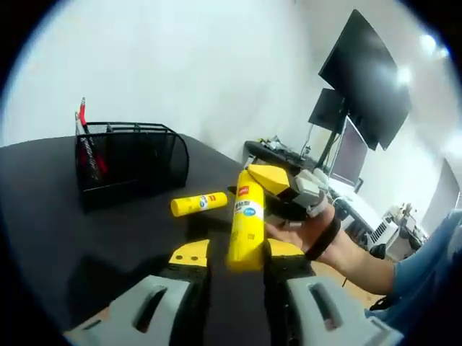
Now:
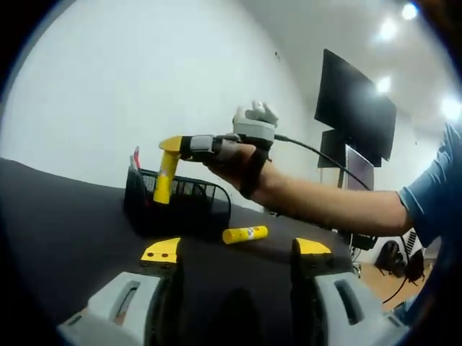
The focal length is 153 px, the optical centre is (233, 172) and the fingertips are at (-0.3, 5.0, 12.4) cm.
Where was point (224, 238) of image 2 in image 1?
[172, 208]
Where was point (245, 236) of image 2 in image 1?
[197, 207]
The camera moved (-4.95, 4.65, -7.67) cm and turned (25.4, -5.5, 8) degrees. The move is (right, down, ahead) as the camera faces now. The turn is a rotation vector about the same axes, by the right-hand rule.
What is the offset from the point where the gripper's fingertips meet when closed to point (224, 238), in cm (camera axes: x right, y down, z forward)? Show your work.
Same point in image 1: (172, 208)
Lens distortion: small
Corrected for the turn = (172, 208) rotated by (-25.4, 5.5, -8) degrees = (188, 301)
Shift in y = 301 − 238 = 63 px
Pixels from centre = 301 − 172 = 129 px
Depth = (focal length × move down − pixels from centre × move ahead) / shift = (153 × 4.65 − 129 × (-7.67)) / 63 = (711.45 − (-989.43)) / 63 = 1700.88 / 63 = 27.0 cm
Right of the camera ≈ -1.8 cm
Down from the camera ≈ 12.4 cm
Offset = (right, down, depth) − fingertips = (-1.8, 12.4, 27.0) − (-0.3, 5.0, 12.4) = (-1.5, 7.4, 14.6) cm
Is that point where the fingertips would close? no
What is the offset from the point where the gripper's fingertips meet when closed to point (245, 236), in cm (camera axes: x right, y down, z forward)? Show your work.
Same point in image 1: (197, 207)
Lens distortion: small
Corrected for the turn = (197, 207) rotated by (-25.4, 5.5, -8) degrees = (217, 296)
Shift in y = 296 − 236 = 60 px
Pixels from centre = 296 − 172 = 124 px
Depth = (focal length × move down − pixels from centre × move ahead) / shift = (153 × 4.65 − 124 × (-7.67)) / 60 = (711.45 − (-951.08)) / 60 = 1662.53 / 60 = 27.7 cm
Right of the camera ≈ 2.3 cm
Down from the camera ≈ 12.3 cm
Offset = (right, down, depth) − fingertips = (2.3, 12.3, 27.7) − (-0.3, 5.0, 12.4) = (2.6, 7.3, 15.3) cm
Is that point where the fingertips would close? no
